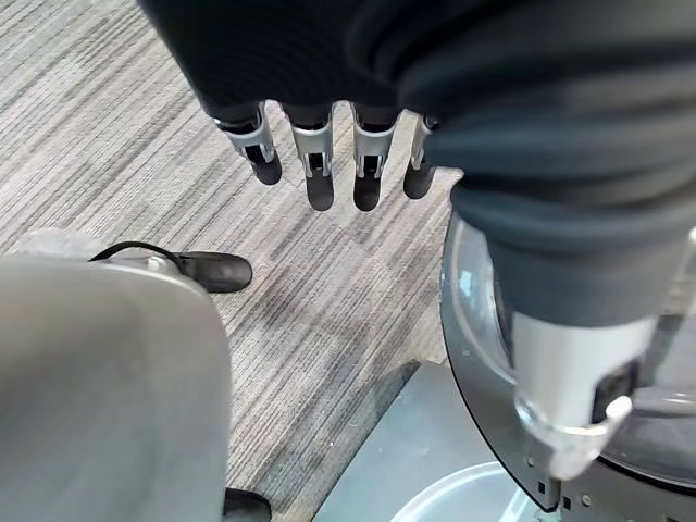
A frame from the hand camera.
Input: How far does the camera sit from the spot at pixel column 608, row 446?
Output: ~248 mm
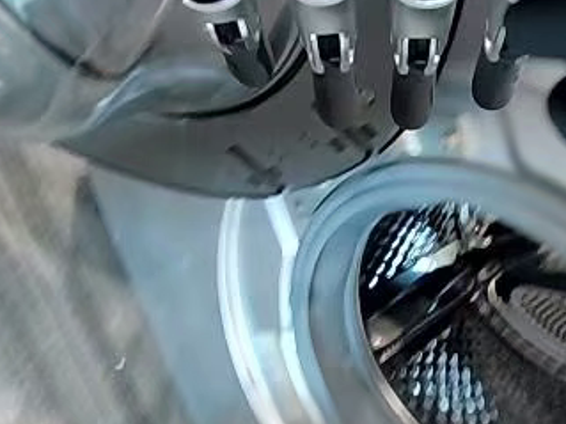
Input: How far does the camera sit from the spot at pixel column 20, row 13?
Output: ~326 mm
